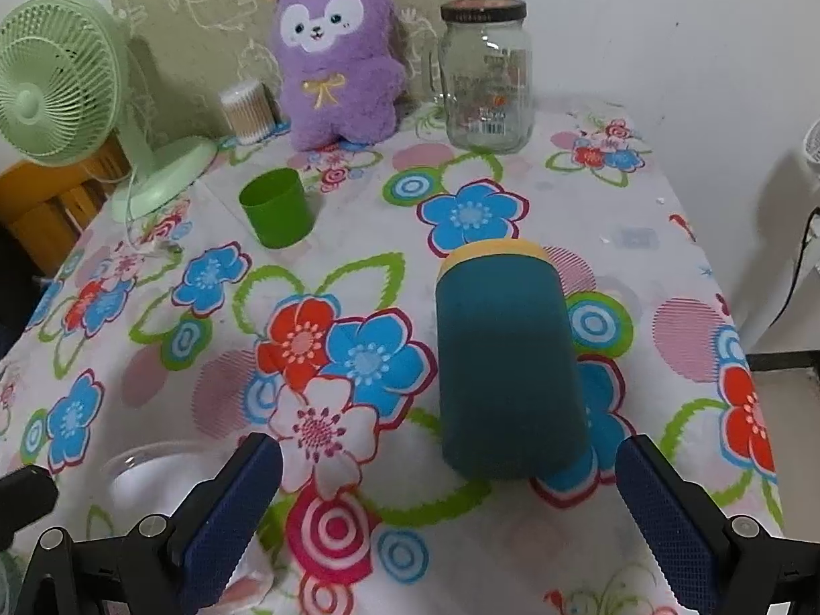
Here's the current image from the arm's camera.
[request] From the camera's point of view, does the small green cup seen at x=276, y=206 need to move closer or farther to get to the teal cup seen at x=505, y=366?
A) farther
B) closer
[reply] B
[request] If you start at the teal cup seen at x=505, y=366 and move toward the purple plush toy in the picture, do you go down or up?
A) up
B) down
[reply] A
[request] Select right or left: where is the teal cup seen at x=505, y=366 relative to the small green cup seen at x=276, y=206 in the photo?
A) right
B) left
[reply] A
[request] Against the teal cup seen at x=505, y=366, is the purple plush toy positioned right or left in this shot?
A) right
B) left
[reply] B
[request] Does the teal cup seen at x=505, y=366 measure under 140 mm across?
A) Yes
B) No
[reply] A
[request] If someone dragged the teal cup seen at x=505, y=366 to the purple plush toy, would that drag bring the object closer to the camera or farther from it?
A) farther
B) closer
[reply] A
[request] Toward the small green cup seen at x=276, y=206 in the image: is the teal cup seen at x=505, y=366 moved up or down?
A) down
B) up
[reply] B
